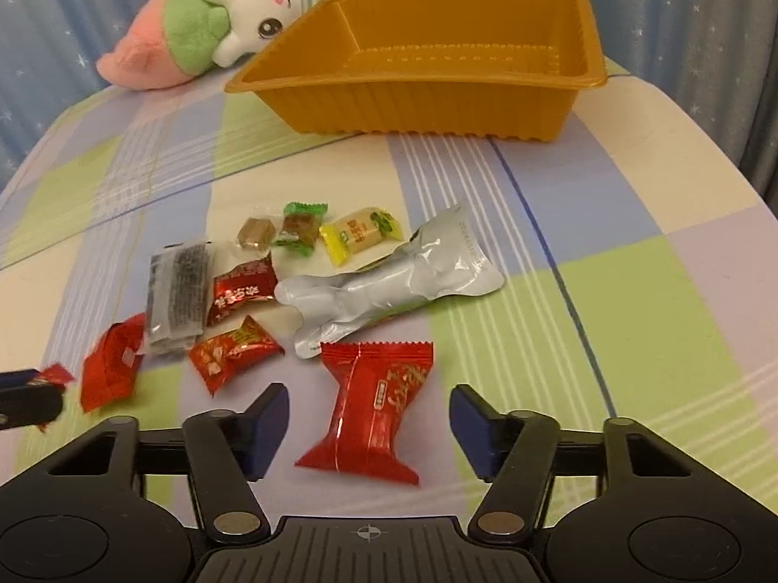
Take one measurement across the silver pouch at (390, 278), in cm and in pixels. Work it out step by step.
Physical size ≈ 10.3 cm
Opposite edges: (298, 312), (479, 246)
Size in pixels = √((479 − 298)² + (312 − 246)²) = 193 px
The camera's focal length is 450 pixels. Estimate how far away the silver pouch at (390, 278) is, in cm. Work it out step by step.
Depth = focal length × physical size / size in pixels = 450 × 10.3 / 193 = 24.0 cm
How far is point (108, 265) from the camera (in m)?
0.331
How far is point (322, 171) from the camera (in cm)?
32.9
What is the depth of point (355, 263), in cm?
26.7
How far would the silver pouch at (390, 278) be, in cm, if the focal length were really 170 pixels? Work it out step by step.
Depth = focal length × physical size / size in pixels = 170 × 10.3 / 193 = 9.1 cm
